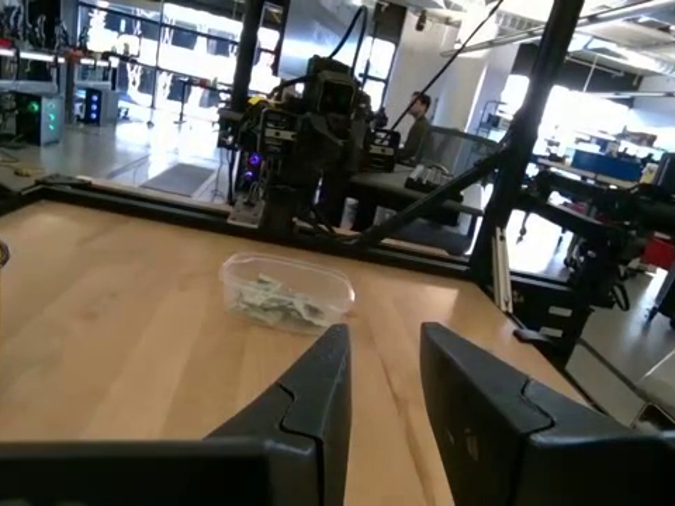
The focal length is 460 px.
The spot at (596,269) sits 80.7cm from the camera.
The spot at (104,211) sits 70.1cm from the camera.
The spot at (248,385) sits 38.2cm from the camera.
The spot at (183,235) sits 68.2cm from the camera.
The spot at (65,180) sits 73.4cm from the camera.
